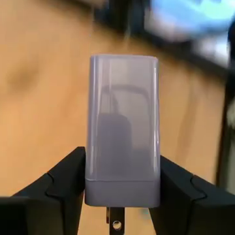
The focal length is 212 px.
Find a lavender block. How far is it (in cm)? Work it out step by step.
Position in the image: (123, 118)
Edge pixels: (122, 55), (122, 207)
Span in pixels = 207 - 55 = 152 px
True span ≈ 5.7 cm
Distance from the camera = focal length * true span / span in pixels = 212 * 5.7 / 152 = 8.0 cm
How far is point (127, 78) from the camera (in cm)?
8.1
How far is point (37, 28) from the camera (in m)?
0.549
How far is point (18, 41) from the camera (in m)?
0.512
